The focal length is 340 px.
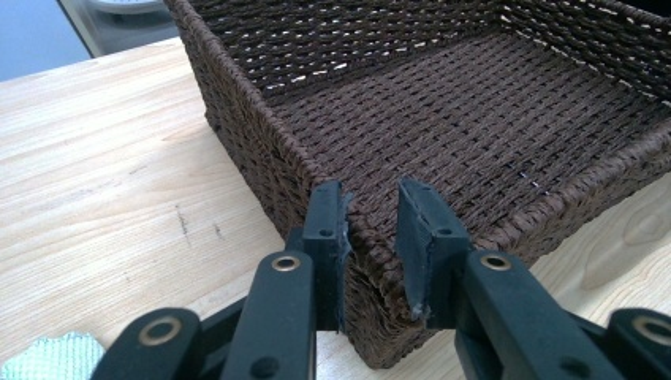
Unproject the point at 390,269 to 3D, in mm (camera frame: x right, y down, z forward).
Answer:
(15, 22, 96)

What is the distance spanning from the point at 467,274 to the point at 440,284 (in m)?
0.010

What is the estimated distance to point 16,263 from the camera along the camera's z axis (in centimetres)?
22.9

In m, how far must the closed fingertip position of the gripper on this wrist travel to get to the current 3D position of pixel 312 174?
0.024

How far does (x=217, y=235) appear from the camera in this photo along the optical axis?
24.4cm

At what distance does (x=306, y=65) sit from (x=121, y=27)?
1760mm

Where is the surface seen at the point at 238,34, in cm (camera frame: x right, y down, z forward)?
(-7.8, -12.4, 27.2)

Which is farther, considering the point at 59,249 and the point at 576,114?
the point at 576,114

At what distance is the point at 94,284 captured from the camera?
0.220m

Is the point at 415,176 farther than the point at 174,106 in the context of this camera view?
No

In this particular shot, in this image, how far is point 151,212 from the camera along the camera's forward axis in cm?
25.6

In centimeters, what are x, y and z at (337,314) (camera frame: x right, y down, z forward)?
(0.0, 2.9, 8.0)

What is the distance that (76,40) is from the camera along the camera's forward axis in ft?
3.933

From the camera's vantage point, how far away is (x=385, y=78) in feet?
1.130

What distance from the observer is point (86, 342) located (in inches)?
7.74

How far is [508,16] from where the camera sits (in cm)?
40.7

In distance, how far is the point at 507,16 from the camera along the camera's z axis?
0.408 metres

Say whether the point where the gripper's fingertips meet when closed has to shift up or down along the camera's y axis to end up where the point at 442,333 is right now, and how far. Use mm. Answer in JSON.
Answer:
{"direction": "down", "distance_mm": 77}

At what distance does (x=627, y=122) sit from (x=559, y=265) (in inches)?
6.96

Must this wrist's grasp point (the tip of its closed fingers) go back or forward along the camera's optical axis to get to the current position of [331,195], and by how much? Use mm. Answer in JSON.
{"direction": "back", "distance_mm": 17}

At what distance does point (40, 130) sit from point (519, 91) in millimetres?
455

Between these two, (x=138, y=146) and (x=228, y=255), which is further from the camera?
(x=138, y=146)

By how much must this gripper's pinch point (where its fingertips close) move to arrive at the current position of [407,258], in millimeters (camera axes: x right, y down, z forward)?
(10, 11, -20)

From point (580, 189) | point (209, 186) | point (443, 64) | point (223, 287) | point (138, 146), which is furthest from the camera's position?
point (443, 64)

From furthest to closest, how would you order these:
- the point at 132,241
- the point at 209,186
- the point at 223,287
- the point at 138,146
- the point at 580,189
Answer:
the point at 138,146 > the point at 209,186 > the point at 132,241 > the point at 223,287 > the point at 580,189

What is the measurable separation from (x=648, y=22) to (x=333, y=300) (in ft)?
1.335

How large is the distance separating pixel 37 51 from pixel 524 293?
63.31 inches
